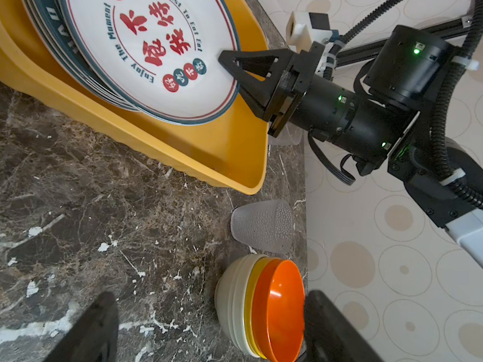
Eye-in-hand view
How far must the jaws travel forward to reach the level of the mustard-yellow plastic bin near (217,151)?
The mustard-yellow plastic bin near (217,151): 32.2 cm.

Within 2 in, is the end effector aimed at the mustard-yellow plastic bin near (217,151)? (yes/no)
no

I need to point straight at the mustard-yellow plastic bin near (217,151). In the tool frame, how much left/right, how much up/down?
Go 1.6 cm to the right and 11.1 cm down.

